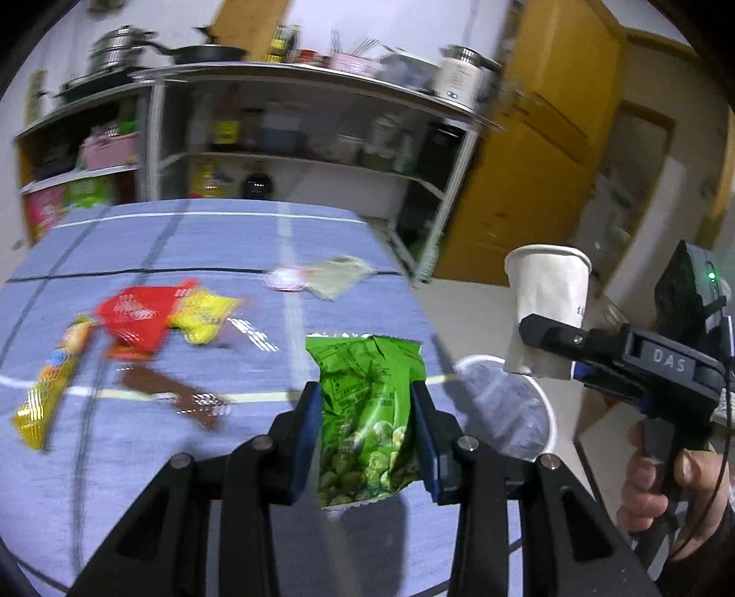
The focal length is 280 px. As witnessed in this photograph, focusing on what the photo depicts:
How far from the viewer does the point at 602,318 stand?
1631 mm

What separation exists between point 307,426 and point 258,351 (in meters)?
0.141

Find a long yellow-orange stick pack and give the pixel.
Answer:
[51,381]

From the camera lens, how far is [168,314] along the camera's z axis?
0.193 m

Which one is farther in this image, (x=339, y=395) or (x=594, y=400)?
(x=594, y=400)

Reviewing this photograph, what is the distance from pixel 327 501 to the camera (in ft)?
0.280

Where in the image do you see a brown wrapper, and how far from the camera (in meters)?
[177,395], 0.160 meters

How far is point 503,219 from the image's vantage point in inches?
44.13

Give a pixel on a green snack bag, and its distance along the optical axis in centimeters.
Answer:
[368,413], 9.8 centimeters

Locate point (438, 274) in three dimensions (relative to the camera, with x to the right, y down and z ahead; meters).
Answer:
(0.339, -0.186, 1.251)

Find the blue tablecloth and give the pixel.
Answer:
(138, 482)

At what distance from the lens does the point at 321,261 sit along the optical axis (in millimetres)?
330

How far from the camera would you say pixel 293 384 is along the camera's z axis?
0.199m

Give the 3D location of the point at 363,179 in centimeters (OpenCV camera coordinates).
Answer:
(-0.3, -65.4, 124.7)

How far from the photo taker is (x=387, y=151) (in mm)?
1010

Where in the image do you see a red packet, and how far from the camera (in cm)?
(136, 319), 17.2 cm

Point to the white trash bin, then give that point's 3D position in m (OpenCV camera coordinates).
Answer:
(549, 413), at (0.363, 0.192, 0.441)

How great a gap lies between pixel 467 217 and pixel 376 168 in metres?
0.429

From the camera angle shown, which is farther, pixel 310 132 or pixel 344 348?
pixel 310 132

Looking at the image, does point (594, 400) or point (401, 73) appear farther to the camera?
point (594, 400)

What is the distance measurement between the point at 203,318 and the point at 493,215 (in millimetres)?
1218

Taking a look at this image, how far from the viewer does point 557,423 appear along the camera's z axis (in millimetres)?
764

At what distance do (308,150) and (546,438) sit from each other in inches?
46.34
